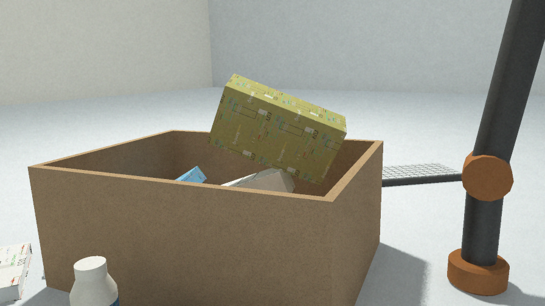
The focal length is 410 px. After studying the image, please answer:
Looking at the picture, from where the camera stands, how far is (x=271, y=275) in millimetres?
408

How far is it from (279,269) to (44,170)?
0.325m

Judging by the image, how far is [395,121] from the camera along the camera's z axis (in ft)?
6.374

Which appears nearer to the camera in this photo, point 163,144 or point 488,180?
point 488,180

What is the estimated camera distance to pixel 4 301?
52.3cm

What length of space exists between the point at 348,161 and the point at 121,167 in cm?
36.5

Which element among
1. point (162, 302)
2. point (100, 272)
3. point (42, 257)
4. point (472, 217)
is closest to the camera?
point (100, 272)

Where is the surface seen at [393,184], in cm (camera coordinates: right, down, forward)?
(28.5, 7.4, 95.9)

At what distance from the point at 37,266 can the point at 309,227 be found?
18.32 inches

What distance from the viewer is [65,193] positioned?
50.3 cm

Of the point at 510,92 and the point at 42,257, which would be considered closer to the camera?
the point at 510,92

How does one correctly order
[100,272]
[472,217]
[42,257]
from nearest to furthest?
[100,272] → [472,217] → [42,257]

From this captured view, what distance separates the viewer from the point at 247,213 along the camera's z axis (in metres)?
0.404

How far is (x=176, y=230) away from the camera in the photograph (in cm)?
44.5

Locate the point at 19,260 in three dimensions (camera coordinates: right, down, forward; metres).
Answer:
(-0.365, 0.156, 0.588)

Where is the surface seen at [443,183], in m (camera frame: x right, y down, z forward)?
(0.410, 0.072, 0.977)

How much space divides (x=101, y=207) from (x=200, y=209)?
14.1cm

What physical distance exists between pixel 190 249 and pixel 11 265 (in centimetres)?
31.2

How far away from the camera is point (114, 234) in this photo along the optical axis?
48.5cm

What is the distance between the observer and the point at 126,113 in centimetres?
251.2

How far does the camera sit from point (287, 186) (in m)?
0.586

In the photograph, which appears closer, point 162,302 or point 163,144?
point 162,302

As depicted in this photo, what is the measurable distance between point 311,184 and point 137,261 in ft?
1.029
